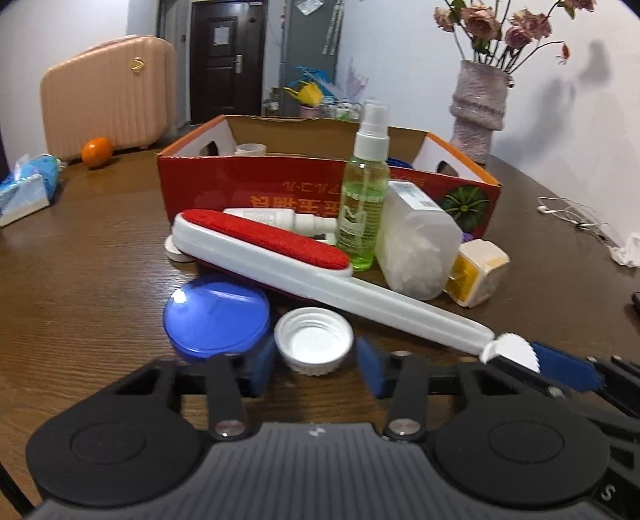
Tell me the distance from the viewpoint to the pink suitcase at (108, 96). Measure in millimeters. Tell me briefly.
The pink suitcase at (108, 96) appears at a camera distance of 391 mm.

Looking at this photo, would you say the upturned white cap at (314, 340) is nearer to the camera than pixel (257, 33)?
Yes.

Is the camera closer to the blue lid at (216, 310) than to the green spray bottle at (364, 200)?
Yes.

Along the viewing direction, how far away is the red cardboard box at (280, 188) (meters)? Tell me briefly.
The z-distance from the camera to the red cardboard box at (280, 188) is 0.246 m.

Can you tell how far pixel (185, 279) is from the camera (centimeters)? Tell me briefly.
Looking through the camera, pixel (185, 279) is about 20.8 cm away.

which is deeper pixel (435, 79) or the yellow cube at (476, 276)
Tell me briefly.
Comparing the yellow cube at (476, 276) and pixel (435, 79), the more distant object is pixel (435, 79).

